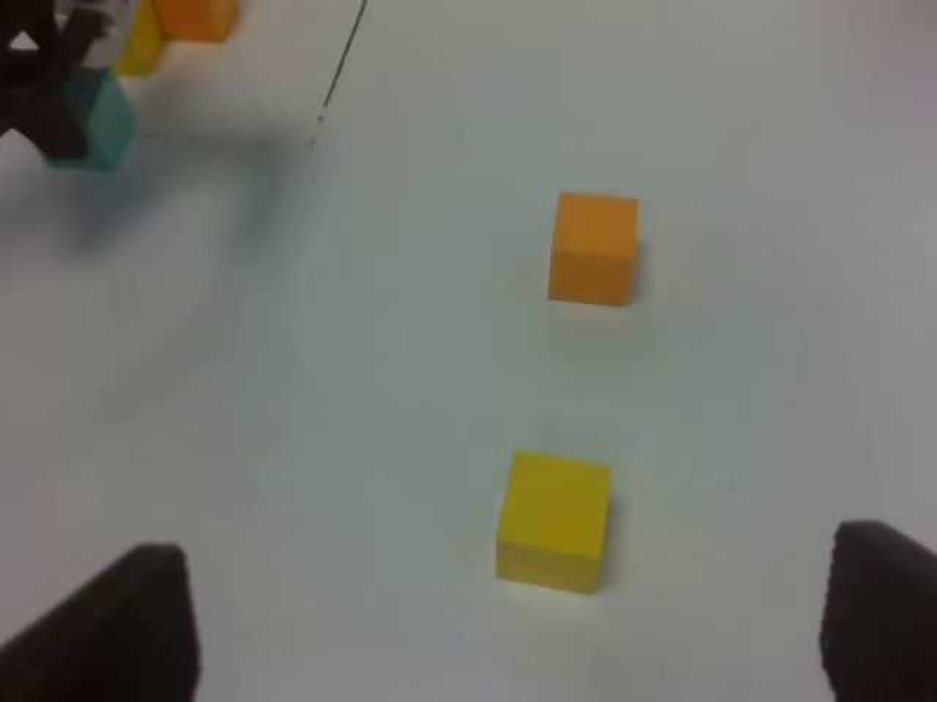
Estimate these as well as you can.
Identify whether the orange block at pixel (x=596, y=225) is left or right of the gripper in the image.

Right.

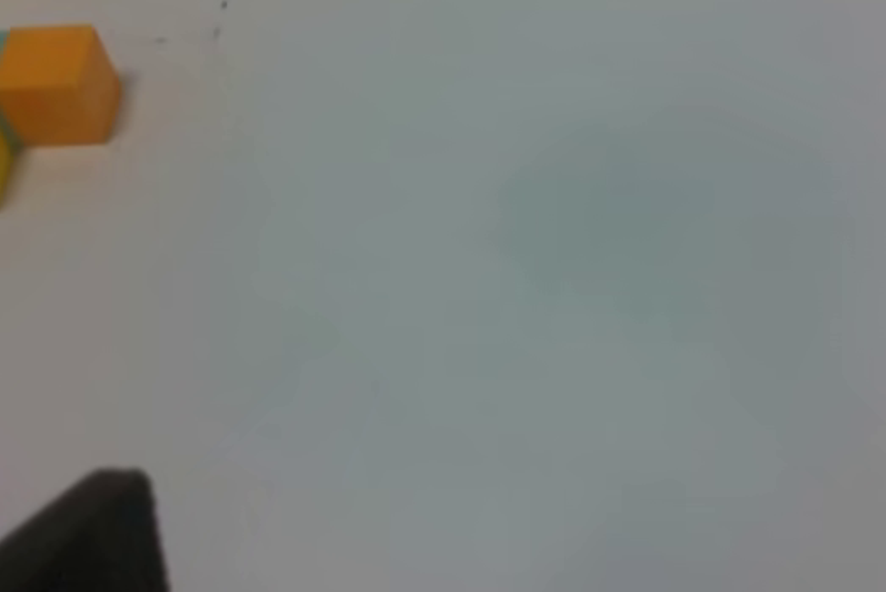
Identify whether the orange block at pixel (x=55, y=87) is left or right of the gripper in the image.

Left.

